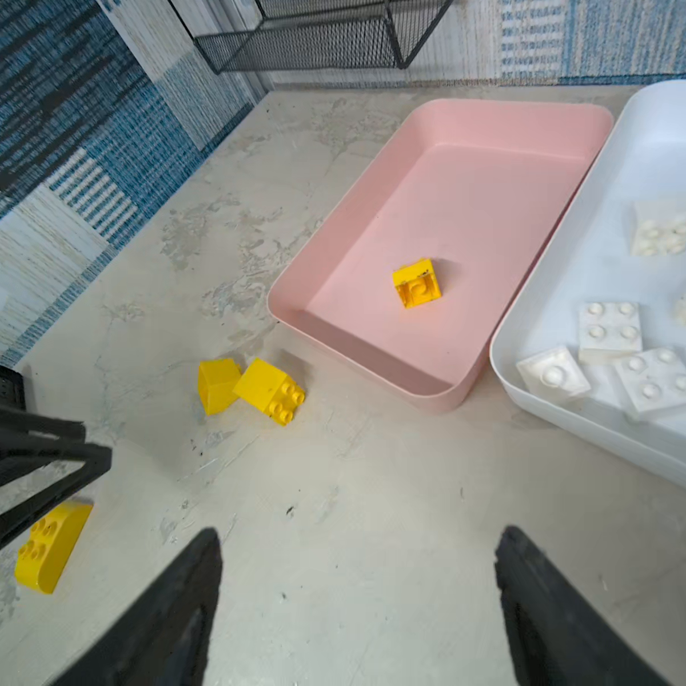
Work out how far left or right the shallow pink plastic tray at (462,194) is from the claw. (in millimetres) Right 102mm
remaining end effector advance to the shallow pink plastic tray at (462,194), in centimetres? 32.2cm
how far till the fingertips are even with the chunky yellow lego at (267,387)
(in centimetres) 18.4cm
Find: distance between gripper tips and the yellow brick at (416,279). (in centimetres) 22.7cm
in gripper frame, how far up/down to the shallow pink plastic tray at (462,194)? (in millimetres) Up 38mm
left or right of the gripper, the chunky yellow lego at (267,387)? Left
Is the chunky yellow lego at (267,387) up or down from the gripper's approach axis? Down
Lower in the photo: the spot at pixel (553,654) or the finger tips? The spot at pixel (553,654)
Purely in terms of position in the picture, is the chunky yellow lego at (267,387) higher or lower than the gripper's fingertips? Higher
